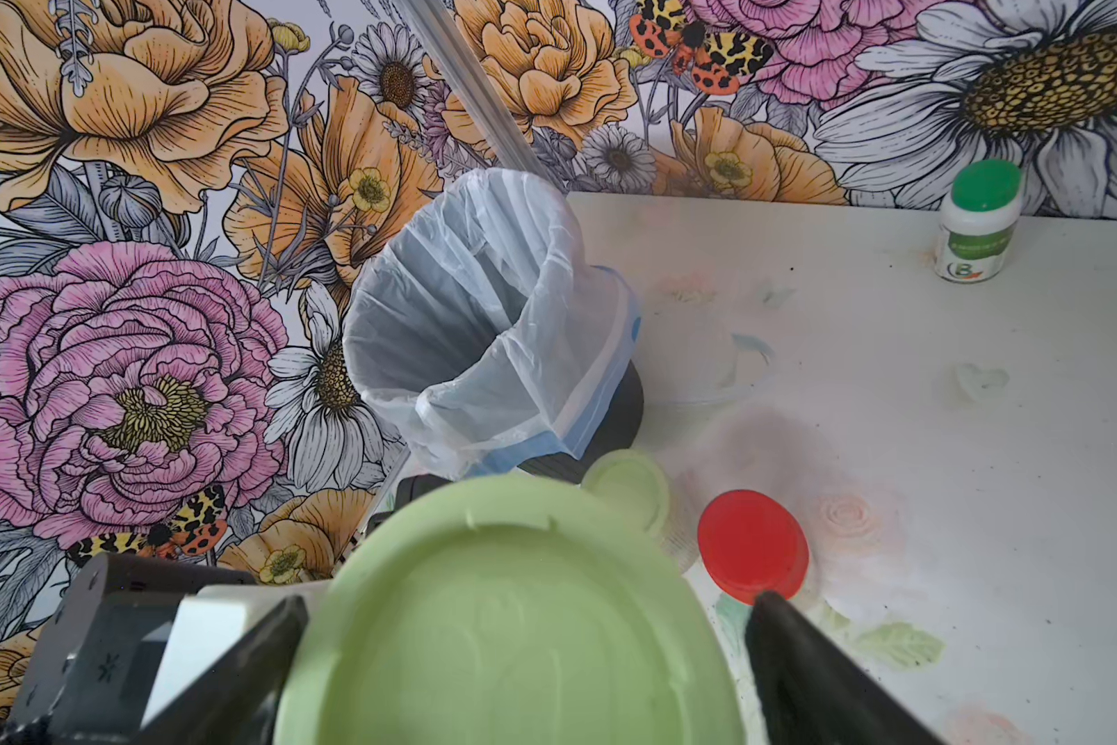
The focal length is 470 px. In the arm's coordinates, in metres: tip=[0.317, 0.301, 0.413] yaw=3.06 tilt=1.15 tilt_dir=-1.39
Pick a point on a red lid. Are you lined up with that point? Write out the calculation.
Red lid: at (750, 552)
Where the gripper would land, going straight down: (531, 613)
Offset right in the picture ≈ 0.013 m
Offset up in the picture ≈ 0.065 m
Picture right, in the arm's axes = (cos(yaw), sin(yaw)) = (cos(3.06), sin(3.06)) = (-0.997, 0.082)
Picture up, in the arm's axes = (-sin(yaw), cos(yaw)) = (-0.082, -0.997)
Move = offset right × picture right + offset up × picture up = 0.013 × (-0.997, 0.082) + 0.065 × (-0.082, -0.997) = (-0.018, -0.064) m
New position = tip + move = (0.317, 0.301) + (-0.018, -0.064) = (0.299, 0.237) m
Distance to move = √((-0.018)² + (-0.064)²) = 0.066 m
Lined up (within 0.02 m)? 0.066 ≥ 0.02, so no
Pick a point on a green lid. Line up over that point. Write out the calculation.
Green lid: at (630, 489)
Where the gripper would land, going straight down: (531, 613)
Offset right in the picture ≈ -0.066 m (as if seen from straight overhead; perspective puts the point's pixel right of the landing spot)
Offset up in the picture ≈ 0.119 m
Picture right, in the arm's axes = (cos(yaw), sin(yaw)) = (cos(3.06), sin(3.06)) = (-0.997, 0.082)
Picture up, in the arm's axes = (-sin(yaw), cos(yaw)) = (-0.082, -0.997)
Move = offset right × picture right + offset up × picture up = -0.066 × (-0.997, 0.082) + 0.119 × (-0.082, -0.997) = (0.056, -0.124) m
New position = tip + move = (0.317, 0.301) + (0.056, -0.124) = (0.373, 0.177) m
Distance to move = √(0.056² + (-0.124)²) = 0.136 m
Lined up before moving (within 0.02 m)? 0.136 ≥ 0.02, so no
